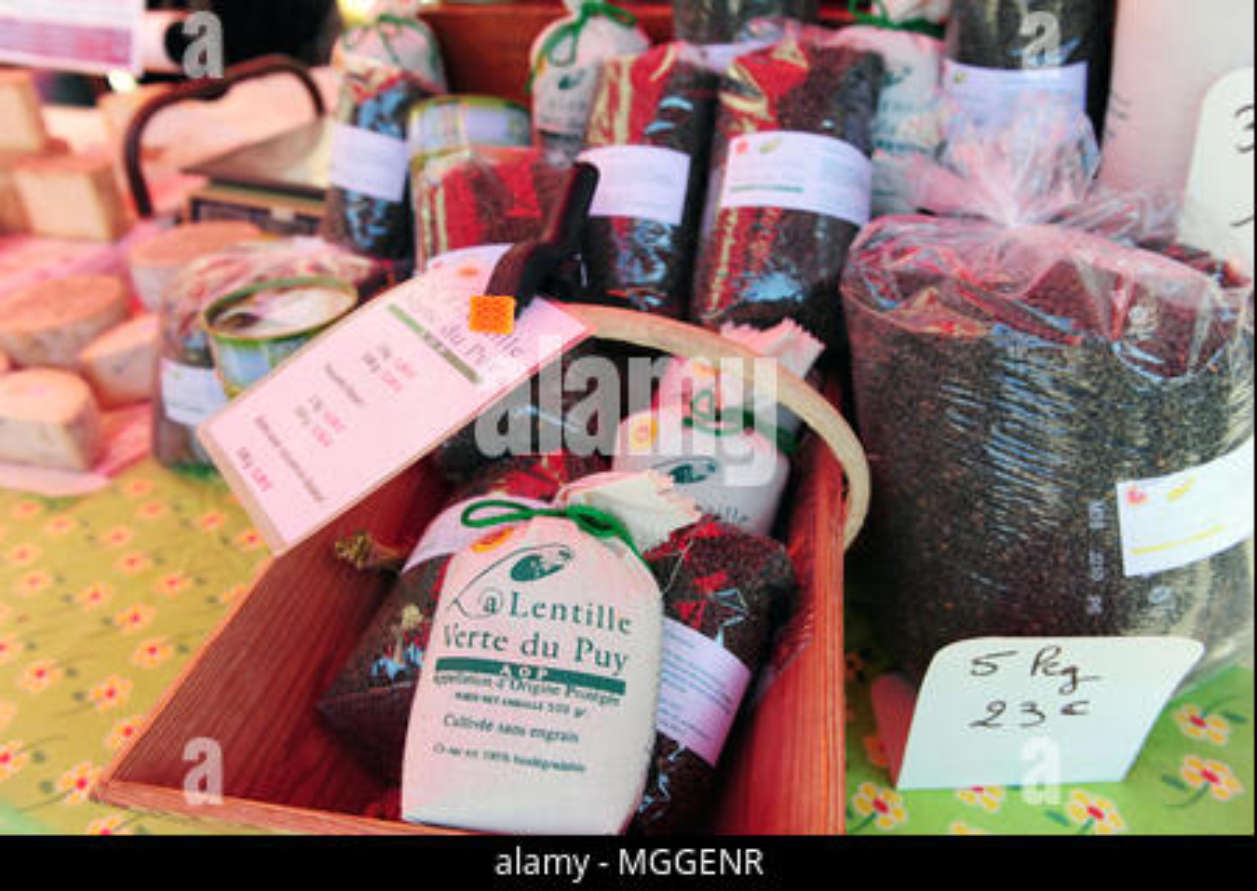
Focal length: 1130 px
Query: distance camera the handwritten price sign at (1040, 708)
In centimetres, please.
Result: 55.4
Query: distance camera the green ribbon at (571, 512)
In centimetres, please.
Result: 51.2
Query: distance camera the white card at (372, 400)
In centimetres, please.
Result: 47.0
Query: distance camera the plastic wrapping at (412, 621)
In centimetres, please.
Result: 53.5
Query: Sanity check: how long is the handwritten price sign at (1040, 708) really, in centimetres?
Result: 14.8
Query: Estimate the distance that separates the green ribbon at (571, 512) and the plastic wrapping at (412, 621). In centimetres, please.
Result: 9.6
